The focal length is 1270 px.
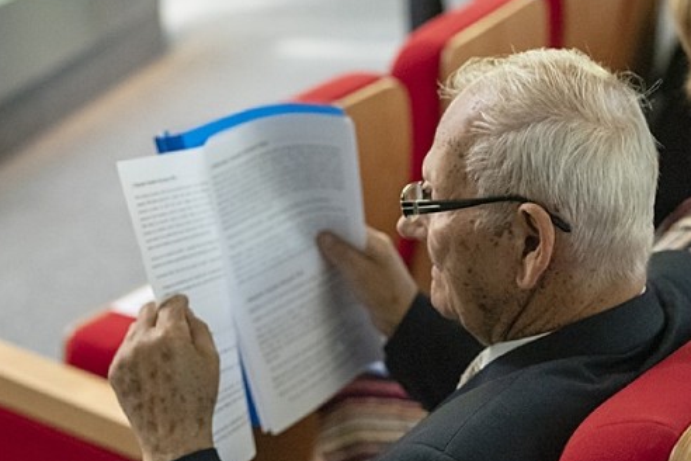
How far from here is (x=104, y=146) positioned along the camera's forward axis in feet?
13.4

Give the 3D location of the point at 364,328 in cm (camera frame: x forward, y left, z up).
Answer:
(158, -2, -12)

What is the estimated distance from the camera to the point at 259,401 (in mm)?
1437

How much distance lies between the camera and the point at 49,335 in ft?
9.71

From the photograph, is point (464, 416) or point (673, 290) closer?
point (464, 416)

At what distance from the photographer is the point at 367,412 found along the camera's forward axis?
5.45 feet

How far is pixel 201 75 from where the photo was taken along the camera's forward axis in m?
4.66

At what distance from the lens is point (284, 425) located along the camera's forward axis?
147 centimetres

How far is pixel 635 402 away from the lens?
3.29 ft

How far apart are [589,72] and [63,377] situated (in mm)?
847

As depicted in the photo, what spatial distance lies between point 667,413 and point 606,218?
217 mm

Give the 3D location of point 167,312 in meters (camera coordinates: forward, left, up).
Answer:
(1.27, 0.18, -0.08)

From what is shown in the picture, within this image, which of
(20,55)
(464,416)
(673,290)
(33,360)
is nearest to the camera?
(464,416)

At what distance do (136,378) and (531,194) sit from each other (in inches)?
16.8

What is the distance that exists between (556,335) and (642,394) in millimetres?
150

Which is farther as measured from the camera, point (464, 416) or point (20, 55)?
point (20, 55)

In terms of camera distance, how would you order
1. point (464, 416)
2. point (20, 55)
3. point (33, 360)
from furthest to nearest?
point (20, 55) > point (33, 360) > point (464, 416)

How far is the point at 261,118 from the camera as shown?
4.53ft

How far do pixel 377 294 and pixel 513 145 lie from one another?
17.6 inches

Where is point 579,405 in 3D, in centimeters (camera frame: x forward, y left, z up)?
(110, -20, -15)

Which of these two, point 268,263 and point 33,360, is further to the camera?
point 33,360

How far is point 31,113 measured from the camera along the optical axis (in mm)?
4204

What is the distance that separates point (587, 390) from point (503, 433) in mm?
101
